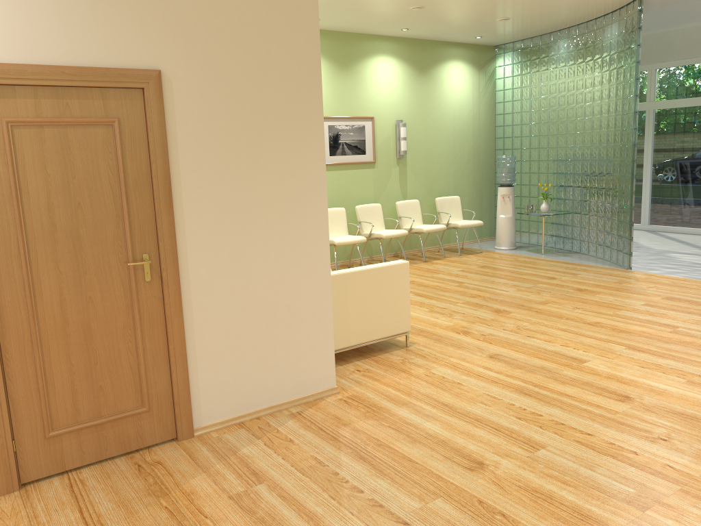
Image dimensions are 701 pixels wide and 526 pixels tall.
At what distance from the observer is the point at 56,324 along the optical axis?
315 cm

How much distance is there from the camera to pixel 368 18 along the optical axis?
785 centimetres

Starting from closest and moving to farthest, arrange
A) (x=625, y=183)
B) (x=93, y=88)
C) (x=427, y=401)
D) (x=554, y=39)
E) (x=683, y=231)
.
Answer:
1. (x=93, y=88)
2. (x=427, y=401)
3. (x=625, y=183)
4. (x=554, y=39)
5. (x=683, y=231)

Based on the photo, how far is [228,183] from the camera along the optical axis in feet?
11.8

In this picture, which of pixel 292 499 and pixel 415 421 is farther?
pixel 415 421

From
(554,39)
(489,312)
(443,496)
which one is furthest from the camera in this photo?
(554,39)

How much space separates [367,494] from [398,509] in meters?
0.20

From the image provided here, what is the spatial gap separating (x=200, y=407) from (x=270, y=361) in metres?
0.52

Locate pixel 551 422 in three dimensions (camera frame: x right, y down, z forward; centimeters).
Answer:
(121, 96, 365)

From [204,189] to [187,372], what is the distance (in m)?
1.08

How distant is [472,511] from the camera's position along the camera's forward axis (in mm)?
2781

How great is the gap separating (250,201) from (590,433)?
2.41 metres

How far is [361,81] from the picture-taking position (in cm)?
893

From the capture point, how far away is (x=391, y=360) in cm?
485

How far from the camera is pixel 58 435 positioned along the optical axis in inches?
127

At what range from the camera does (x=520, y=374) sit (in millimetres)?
4442

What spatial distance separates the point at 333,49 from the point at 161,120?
5.80m

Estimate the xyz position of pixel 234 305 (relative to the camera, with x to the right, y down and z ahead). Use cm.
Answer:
(-71, 26, 370)

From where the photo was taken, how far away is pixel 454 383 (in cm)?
431

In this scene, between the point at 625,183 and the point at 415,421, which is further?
the point at 625,183

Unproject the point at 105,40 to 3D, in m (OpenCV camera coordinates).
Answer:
(-1.25, -1.14, 3.11)

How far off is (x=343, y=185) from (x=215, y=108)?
218 inches

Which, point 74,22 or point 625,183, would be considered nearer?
point 74,22
